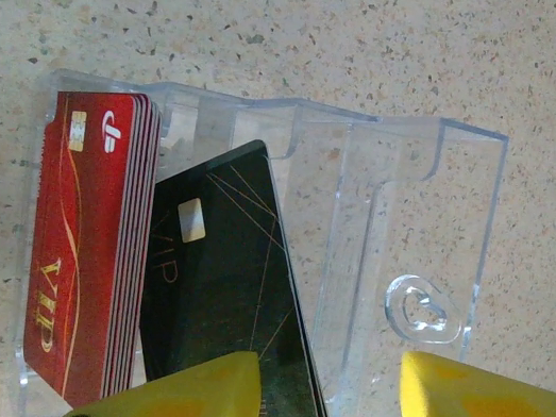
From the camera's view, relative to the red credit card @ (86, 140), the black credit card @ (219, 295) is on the right.
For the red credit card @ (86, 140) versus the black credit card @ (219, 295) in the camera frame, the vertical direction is up.
